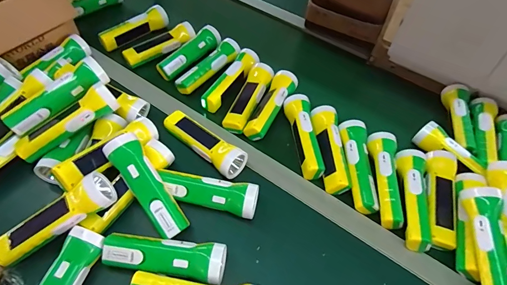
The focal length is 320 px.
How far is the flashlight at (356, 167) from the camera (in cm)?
55.9
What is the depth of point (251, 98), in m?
0.629
